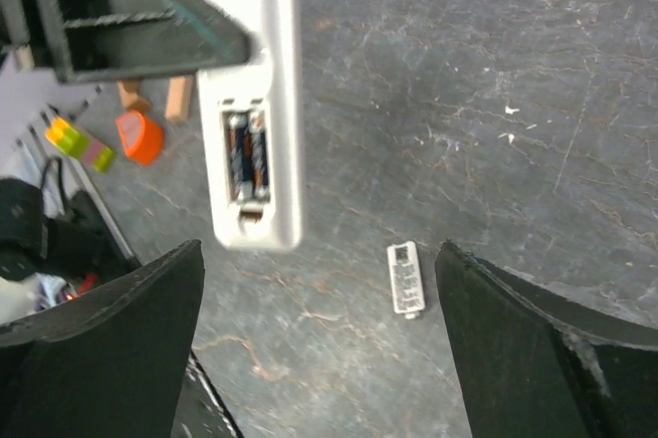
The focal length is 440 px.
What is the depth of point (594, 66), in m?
0.336
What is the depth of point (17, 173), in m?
0.652
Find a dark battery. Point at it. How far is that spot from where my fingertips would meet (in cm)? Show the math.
Where the fingertips would meet: at (319, 247), depth ≈ 15.0 cm
Dark battery: at (236, 119), depth ≈ 20.2 cm
Ahead = object depth - fingertip depth = 20.2 - 15.0 = 5.2 cm
Right of the fingertips ≈ -3.9 cm
Down from the fingertips ≈ -5.4 cm
Distance = sqrt(ahead^2 + right^2 + down^2) = sqrt(5.2^2 + (-3.9)^2 + (-5.4)^2) = 8.5 cm
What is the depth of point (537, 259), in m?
0.309
